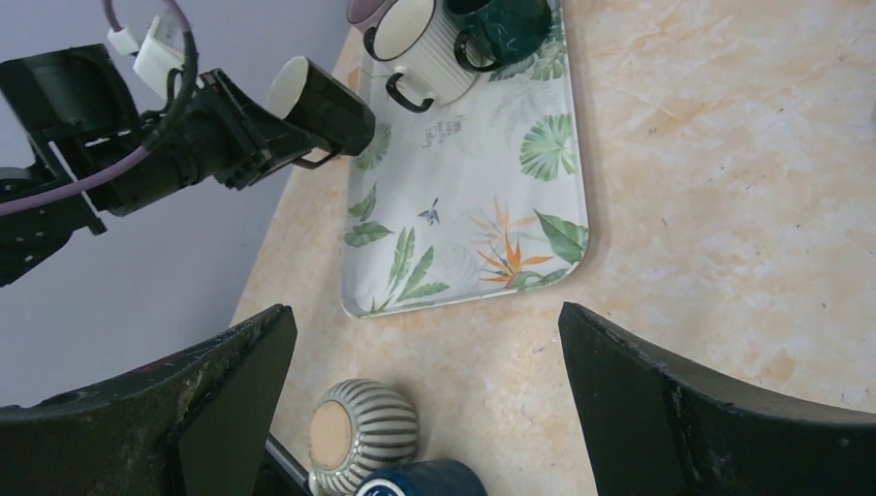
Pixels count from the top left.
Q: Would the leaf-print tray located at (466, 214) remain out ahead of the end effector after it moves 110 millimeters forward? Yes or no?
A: Yes.
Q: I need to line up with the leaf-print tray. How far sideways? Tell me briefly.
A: 34 millimeters to the right, more or less.
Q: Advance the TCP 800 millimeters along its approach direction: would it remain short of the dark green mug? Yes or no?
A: No.
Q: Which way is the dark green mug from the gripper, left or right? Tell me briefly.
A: It's right for the dark green mug.
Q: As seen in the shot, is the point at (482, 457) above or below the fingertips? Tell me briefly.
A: In the shot, the point at (482, 457) is below the fingertips.
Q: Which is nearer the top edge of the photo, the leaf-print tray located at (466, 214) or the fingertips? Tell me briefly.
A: The leaf-print tray located at (466, 214) is closer to the top edge than the fingertips.
